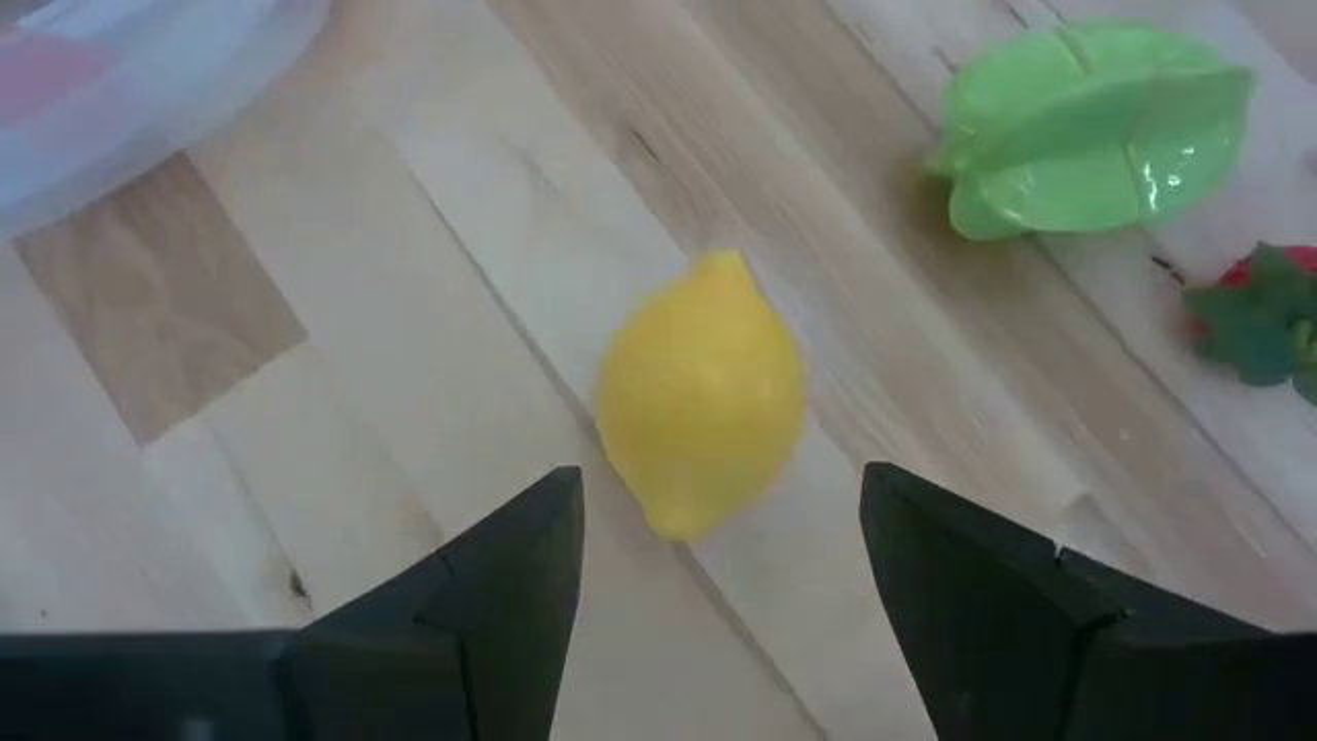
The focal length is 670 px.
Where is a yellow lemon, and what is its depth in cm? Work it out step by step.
Pixel: (700, 392)
Edges: (641, 305), (762, 494)
Span in the image = sqrt((762 - 641)^2 + (494 - 305)^2) = 224 px
Physical span: about 4.6 cm
Depth = focal length * physical span / span in the image = 670 * 4.6 / 224 = 13.8 cm
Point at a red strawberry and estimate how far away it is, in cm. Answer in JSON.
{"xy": [1258, 309], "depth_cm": 15.2}
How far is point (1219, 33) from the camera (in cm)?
19.1
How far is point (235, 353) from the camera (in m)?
0.162
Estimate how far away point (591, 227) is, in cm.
17.2
